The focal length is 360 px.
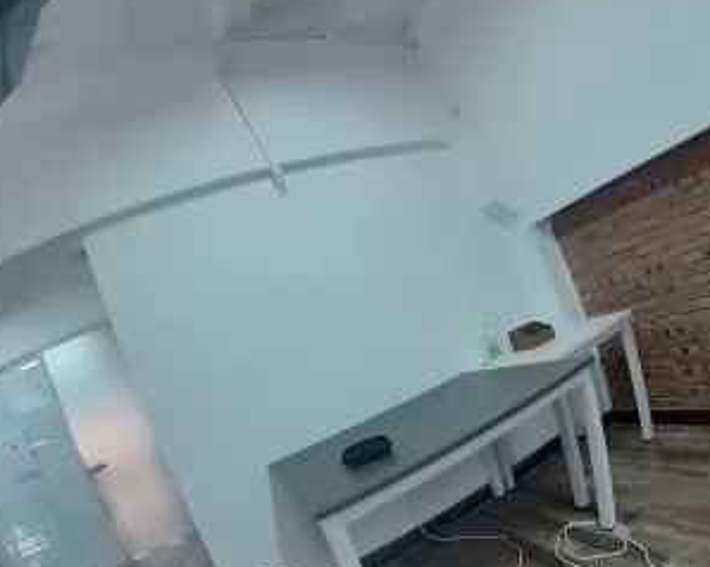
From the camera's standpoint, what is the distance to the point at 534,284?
232.2cm

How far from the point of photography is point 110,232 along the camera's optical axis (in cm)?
151.0

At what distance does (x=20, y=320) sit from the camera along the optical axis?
2.46m

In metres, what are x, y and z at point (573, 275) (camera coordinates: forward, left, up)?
(2.310, -1.414, 0.109)

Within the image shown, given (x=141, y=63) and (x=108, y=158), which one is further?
(x=141, y=63)

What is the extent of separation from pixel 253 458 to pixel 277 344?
1.791 feet

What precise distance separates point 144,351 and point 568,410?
193.4 centimetres

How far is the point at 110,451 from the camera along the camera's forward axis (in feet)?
8.56

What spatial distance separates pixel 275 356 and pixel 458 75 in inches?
85.63

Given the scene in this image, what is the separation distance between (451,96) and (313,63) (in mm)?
937

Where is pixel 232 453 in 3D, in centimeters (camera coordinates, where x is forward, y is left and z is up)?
(139.2, 53.0, -74.0)

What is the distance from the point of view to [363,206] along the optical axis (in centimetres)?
205.7

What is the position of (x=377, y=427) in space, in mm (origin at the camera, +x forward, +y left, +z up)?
(1448, -111, -597)

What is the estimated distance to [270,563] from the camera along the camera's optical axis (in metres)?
1.28

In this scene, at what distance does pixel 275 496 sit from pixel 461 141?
242.4 centimetres

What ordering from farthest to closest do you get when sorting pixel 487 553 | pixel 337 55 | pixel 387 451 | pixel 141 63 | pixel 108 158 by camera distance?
pixel 337 55 > pixel 141 63 > pixel 108 158 > pixel 487 553 > pixel 387 451

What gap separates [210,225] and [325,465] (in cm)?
124.3

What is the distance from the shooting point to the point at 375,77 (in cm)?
236.6

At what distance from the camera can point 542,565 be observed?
114.1 centimetres

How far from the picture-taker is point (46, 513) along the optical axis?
209.4 cm

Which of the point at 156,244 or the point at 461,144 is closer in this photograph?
the point at 156,244

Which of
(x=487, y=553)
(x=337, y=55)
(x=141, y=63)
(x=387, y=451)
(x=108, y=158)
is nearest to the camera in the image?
(x=387, y=451)

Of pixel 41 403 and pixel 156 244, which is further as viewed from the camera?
pixel 41 403
